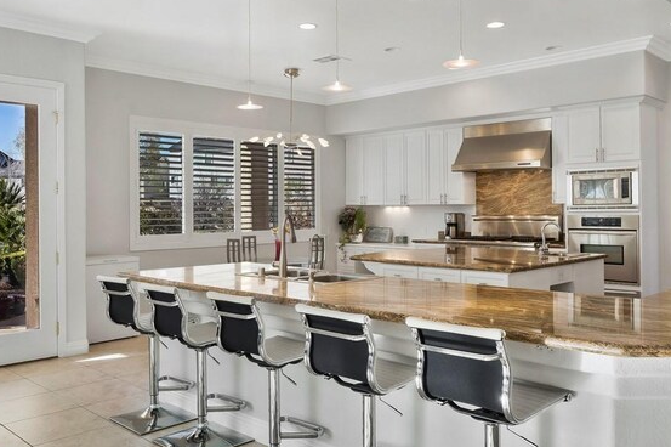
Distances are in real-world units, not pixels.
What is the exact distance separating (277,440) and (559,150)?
4.73 m

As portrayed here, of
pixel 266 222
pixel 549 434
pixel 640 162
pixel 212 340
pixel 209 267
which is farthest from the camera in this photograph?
pixel 266 222

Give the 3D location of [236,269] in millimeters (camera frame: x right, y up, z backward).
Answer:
(-724, -330, -4300)

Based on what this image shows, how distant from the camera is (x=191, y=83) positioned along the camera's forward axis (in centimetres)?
690

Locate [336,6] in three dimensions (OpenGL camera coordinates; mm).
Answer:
(10, 1716, -4641)

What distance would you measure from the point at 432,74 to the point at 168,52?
301 centimetres

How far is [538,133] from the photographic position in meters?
6.55

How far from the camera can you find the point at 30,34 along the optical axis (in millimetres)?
5066

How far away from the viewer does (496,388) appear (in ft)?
6.46

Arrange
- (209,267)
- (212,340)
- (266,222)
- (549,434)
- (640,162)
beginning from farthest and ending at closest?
(266,222) → (640,162) → (209,267) → (212,340) → (549,434)

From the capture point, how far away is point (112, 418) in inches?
151

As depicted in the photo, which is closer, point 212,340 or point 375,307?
point 375,307

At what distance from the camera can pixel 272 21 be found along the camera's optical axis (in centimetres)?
499

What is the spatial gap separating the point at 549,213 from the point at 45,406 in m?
5.53

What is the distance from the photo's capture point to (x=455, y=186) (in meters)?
7.42

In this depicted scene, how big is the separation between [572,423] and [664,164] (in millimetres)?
4704

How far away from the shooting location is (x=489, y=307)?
2.58 meters

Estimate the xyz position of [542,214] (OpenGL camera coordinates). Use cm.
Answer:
(247, 11, -702)

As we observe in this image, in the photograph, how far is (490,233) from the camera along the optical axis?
24.2 feet

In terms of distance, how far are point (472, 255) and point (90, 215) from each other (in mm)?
3829

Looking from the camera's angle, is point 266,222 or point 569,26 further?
point 266,222

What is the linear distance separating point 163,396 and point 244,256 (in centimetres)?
294

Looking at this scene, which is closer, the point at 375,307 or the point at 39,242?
the point at 375,307
